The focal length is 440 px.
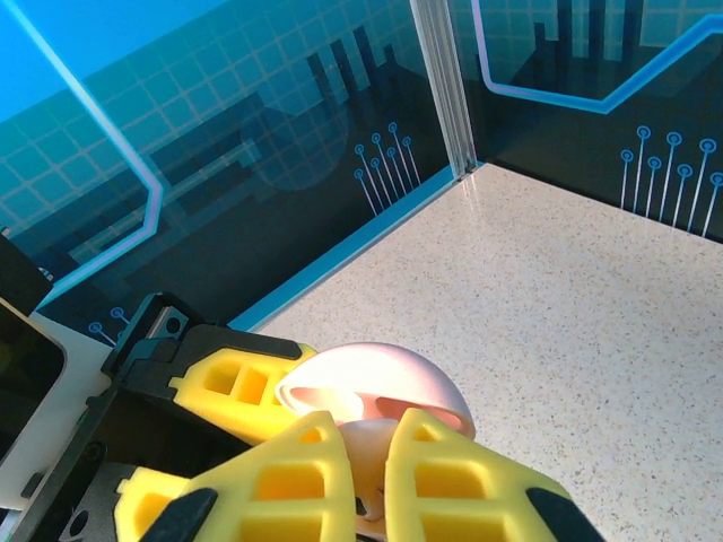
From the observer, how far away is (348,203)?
0.801 meters

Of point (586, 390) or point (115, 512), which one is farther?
point (586, 390)

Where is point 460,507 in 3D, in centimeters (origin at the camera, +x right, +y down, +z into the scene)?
(1.3, 3.1, 5.8)

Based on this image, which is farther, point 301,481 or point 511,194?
point 511,194

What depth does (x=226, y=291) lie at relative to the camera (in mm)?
746

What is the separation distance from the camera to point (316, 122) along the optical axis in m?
0.700

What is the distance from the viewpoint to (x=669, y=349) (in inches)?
18.75

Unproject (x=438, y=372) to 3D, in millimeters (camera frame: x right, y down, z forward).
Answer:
(17, 22, 100)

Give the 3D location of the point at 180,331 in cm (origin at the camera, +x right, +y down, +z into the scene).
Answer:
(-6.8, 2.1, 16.5)

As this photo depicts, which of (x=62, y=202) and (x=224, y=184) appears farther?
(x=224, y=184)

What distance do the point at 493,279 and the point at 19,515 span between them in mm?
582

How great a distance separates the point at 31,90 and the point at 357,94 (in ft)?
1.433

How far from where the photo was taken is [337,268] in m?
0.766

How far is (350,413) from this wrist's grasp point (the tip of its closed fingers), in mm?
13

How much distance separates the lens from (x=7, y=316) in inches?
4.26

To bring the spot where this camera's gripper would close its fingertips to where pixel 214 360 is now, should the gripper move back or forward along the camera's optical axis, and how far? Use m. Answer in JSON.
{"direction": "forward", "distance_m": 0.038}

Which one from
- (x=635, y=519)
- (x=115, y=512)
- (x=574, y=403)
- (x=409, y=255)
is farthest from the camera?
(x=409, y=255)

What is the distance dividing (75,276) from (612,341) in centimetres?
69.9

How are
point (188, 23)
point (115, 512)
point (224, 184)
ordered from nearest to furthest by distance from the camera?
point (115, 512) → point (188, 23) → point (224, 184)

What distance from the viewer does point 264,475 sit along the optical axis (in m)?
0.070

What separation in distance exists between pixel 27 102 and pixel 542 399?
67.5cm

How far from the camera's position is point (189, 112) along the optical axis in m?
0.597

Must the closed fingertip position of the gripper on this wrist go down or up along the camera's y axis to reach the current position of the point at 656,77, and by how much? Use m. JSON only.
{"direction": "up", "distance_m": 0.261}

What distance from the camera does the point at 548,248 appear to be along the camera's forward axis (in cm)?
63.5

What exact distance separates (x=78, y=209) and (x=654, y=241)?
0.763m

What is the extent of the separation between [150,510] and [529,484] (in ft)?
0.309

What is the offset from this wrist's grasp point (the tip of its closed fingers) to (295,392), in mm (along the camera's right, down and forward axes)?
(-18, -6, 14)
